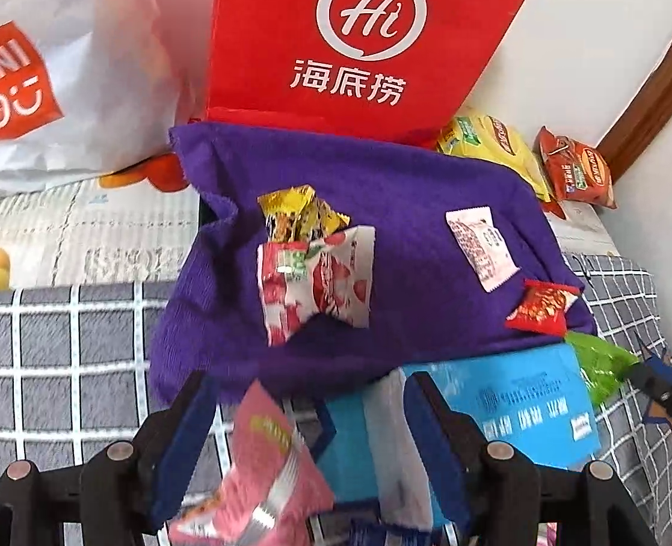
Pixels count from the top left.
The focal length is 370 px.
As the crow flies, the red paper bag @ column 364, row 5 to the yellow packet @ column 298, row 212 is 16.6 cm.
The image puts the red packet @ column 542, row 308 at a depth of 28.0 cm.
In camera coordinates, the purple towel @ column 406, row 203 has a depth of 33.6 cm.
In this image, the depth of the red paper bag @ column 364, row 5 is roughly 21.7 cm.
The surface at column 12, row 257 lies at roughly 19.4 cm from the camera.
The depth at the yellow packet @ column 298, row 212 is 21.3 cm.
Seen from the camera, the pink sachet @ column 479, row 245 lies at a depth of 31.3 cm.
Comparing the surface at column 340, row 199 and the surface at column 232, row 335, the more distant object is the surface at column 340, row 199.
